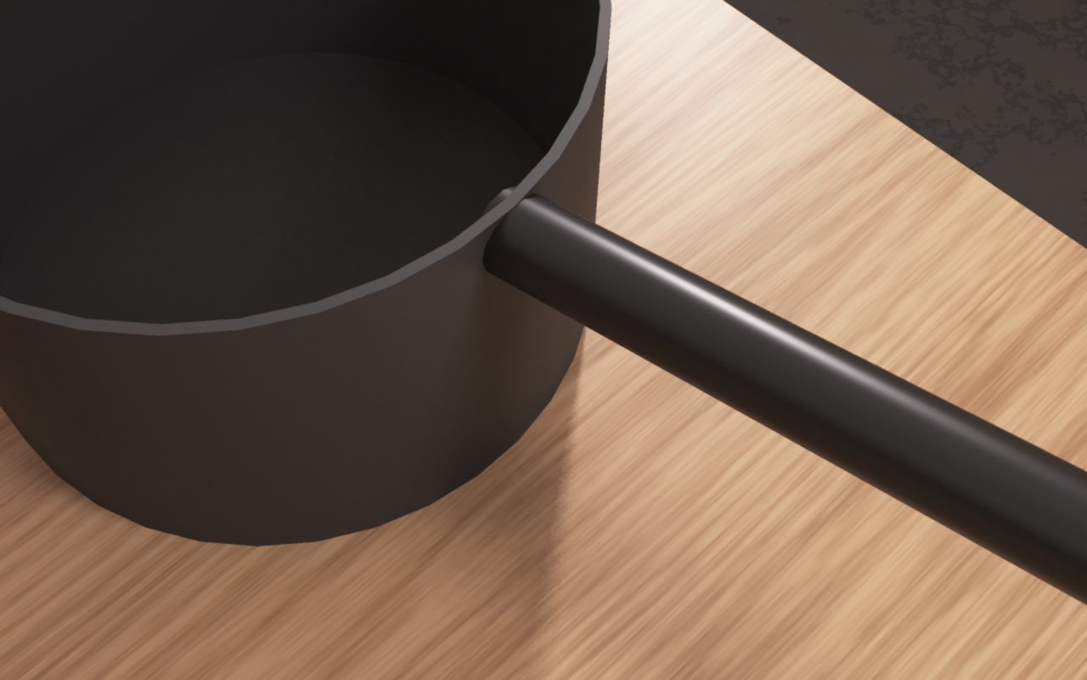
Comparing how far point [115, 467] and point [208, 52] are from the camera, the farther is point [208, 52].
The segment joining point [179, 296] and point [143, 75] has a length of 3.6 inches.
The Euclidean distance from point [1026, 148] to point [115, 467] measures 60.6 inches.
